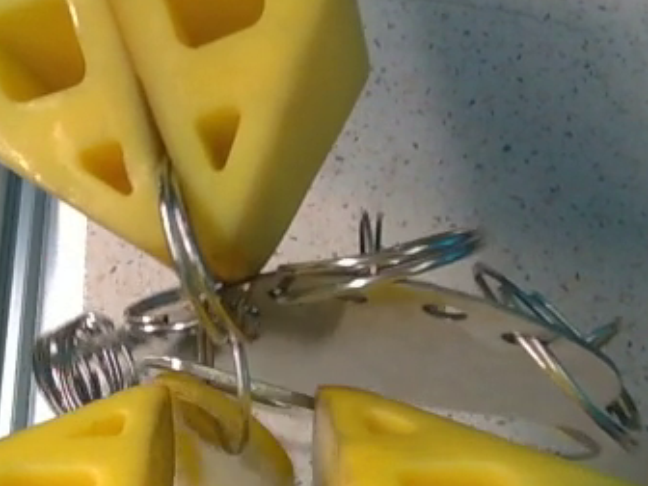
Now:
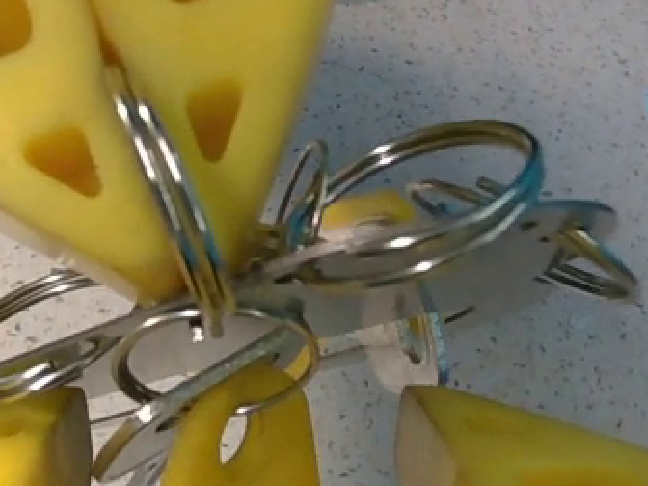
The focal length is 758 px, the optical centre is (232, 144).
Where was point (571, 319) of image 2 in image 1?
out of view
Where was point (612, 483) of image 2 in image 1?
on the gripper
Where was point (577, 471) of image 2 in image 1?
on the gripper
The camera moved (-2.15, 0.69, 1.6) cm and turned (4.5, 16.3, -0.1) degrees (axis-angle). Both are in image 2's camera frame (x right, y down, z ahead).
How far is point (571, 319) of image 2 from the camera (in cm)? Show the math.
Same point in image 1: out of view, so can't triangulate
Depth by eye ≈ 32.0 cm
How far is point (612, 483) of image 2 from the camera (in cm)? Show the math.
Same point in image 1: it moves with the camera, so can't triangulate
Depth by eye ≈ 6.9 cm
